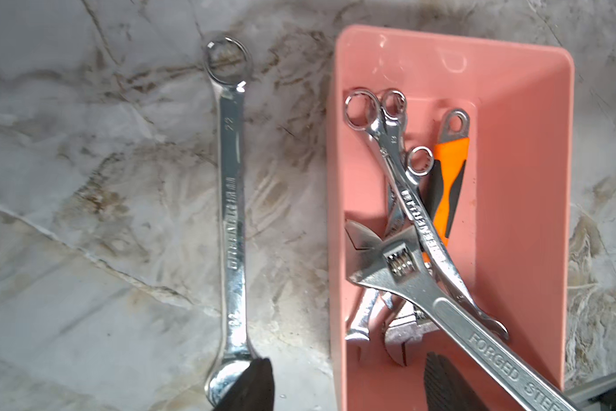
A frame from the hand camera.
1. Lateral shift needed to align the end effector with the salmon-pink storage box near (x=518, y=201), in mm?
129 mm right
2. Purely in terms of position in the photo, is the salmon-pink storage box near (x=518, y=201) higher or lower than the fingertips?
higher
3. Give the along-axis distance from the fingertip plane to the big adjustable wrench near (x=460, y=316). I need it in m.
0.094 m
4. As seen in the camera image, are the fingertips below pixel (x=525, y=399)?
no
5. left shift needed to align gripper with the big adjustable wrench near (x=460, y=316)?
no
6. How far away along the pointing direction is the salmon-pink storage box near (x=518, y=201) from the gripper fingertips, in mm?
141 mm
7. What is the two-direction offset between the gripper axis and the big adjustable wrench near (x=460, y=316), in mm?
79 mm right / 78 mm down
